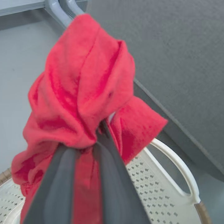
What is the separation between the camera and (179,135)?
1.176 ft

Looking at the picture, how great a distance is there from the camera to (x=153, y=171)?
0.27 metres

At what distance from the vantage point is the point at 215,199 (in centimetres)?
44.8

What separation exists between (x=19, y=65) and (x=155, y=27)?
398mm

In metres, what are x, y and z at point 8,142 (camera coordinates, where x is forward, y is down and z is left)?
(0.331, 0.076, 0.252)

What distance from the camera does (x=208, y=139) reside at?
0.31 m

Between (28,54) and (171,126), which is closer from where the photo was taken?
(171,126)

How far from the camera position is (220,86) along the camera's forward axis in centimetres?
26.2

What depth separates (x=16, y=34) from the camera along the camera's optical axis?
499mm

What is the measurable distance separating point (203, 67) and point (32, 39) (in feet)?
1.73

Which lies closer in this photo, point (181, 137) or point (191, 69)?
point (191, 69)

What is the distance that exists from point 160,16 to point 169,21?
0.02 m

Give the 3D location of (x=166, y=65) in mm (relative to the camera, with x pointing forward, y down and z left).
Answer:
(306, -85, -99)

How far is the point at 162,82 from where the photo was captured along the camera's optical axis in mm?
326

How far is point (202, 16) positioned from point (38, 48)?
0.47m

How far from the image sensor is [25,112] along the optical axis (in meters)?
0.38
